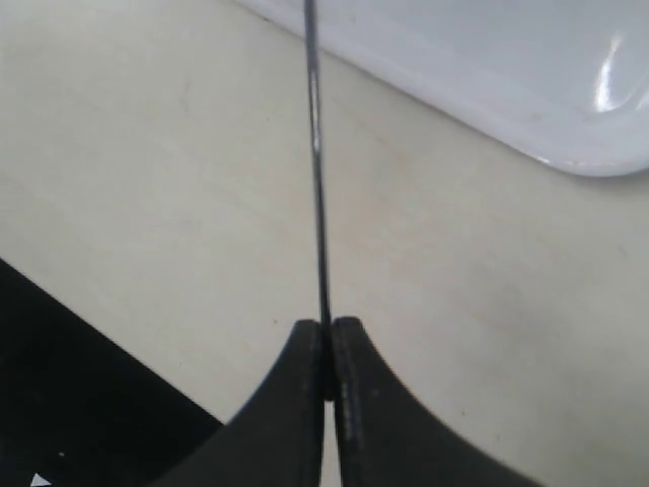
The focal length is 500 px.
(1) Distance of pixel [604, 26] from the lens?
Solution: 160 mm
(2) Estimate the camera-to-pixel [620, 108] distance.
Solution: 161 mm
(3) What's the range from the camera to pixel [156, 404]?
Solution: 253 mm
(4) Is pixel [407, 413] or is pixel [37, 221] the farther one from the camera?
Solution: pixel [37, 221]
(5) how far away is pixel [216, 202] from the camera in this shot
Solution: 214 mm
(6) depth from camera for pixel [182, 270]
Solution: 225 mm
